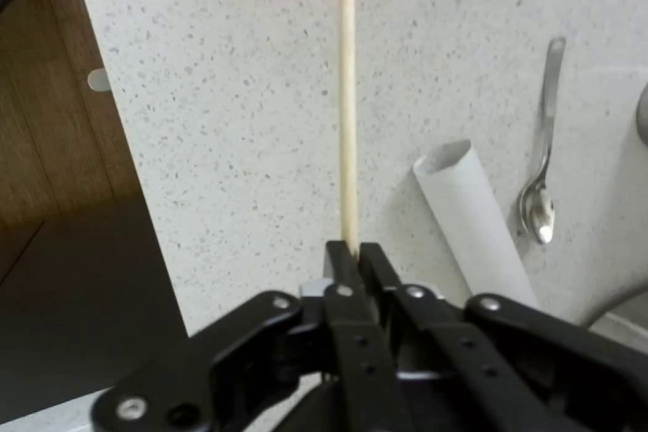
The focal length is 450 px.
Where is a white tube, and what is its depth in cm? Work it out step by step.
Pixel: (448, 171)
Edge pixels: (448, 244), (503, 220)
Apparent size = √((503 - 448)² + (244 - 220)²) = 60 px
Actual size ≈ 4.4 cm
Depth = focal length × actual size / apparent size = 450 × 4.4 / 60 = 33.0 cm
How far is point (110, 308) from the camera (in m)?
0.531
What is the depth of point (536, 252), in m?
0.404
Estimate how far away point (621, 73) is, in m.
0.372
